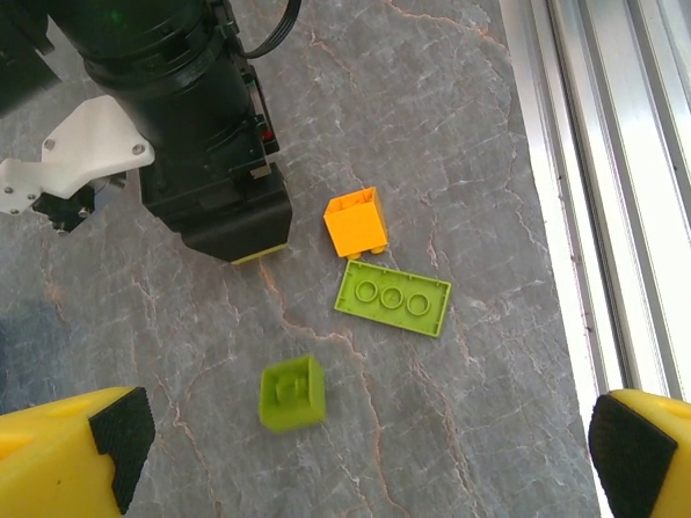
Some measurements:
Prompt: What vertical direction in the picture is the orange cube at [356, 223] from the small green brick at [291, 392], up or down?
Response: up

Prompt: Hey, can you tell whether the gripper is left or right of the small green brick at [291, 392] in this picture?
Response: right

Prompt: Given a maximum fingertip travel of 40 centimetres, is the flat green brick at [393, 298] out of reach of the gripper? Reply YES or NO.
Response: NO

